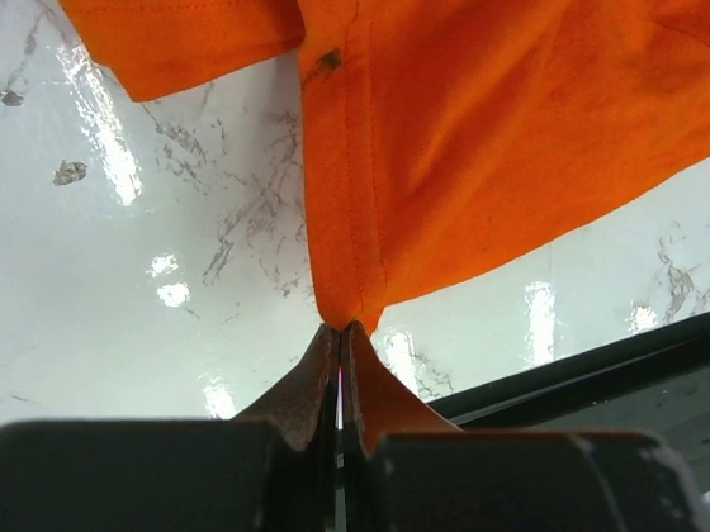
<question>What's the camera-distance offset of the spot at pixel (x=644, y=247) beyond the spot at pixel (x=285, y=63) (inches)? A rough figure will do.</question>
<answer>3 inches</answer>
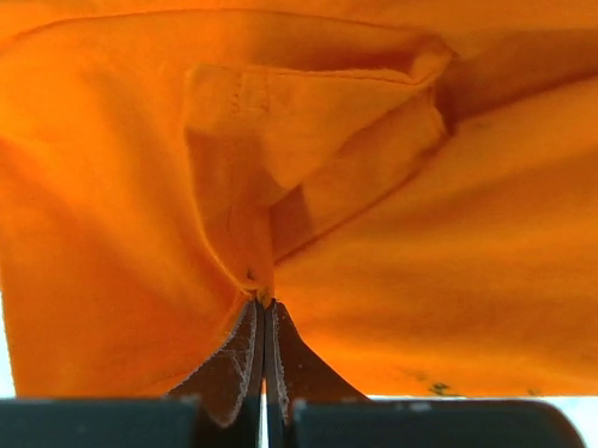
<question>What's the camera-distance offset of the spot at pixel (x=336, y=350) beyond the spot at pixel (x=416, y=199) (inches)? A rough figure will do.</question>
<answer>1 inch</answer>
